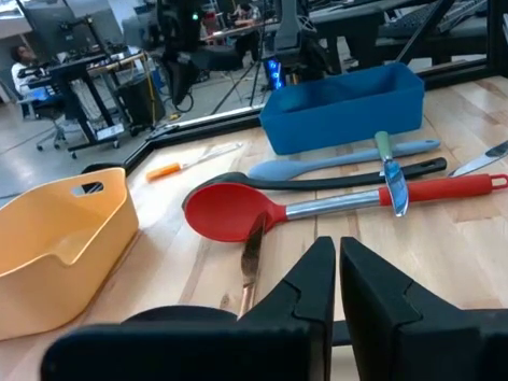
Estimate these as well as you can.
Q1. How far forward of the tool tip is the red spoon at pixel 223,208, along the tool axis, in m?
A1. 0.255 m.

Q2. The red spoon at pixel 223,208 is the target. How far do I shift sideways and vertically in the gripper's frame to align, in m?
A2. Move 0.100 m left and 0.093 m down.

